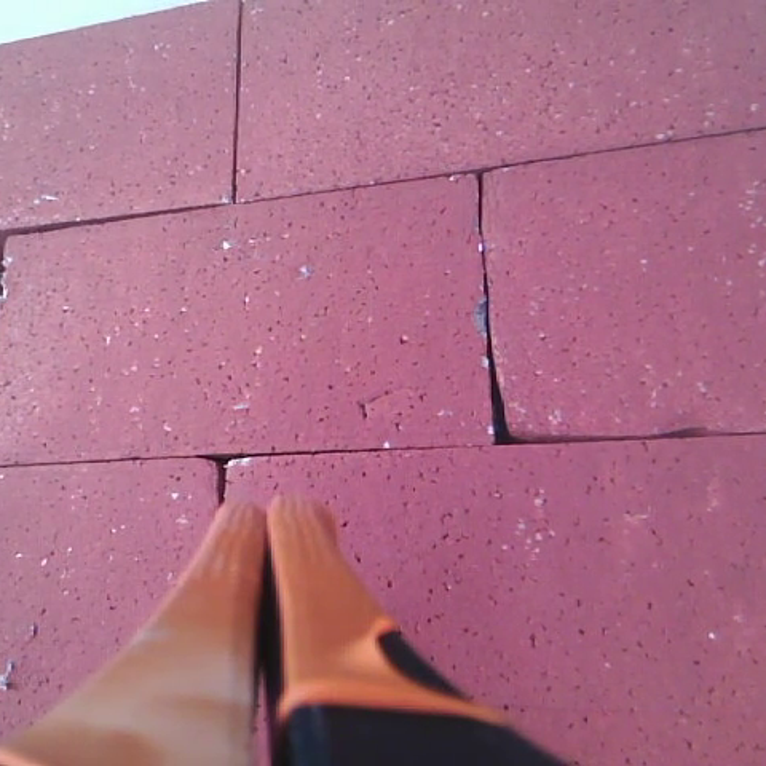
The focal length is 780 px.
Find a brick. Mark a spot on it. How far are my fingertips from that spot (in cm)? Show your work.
Where the fingertips would meet: pixel (270, 558), depth ~ 12.0 cm
Brick: pixel (639, 262), depth ~ 30.7 cm
Forward = object depth - fingertip depth = 30.7 - 12.0 = 18.7 cm
Right of the fingertips ~ 14.2 cm
Down from the fingertips ~ -6.6 cm
Straight-line distance = sqrt(forward**2 + right**2 + down**2) = sqrt(18.7**2 + 14.2**2 + (-6.6)**2) = 24.4 cm
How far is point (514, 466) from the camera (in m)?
0.300
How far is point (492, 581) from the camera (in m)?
0.291
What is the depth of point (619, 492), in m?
0.286
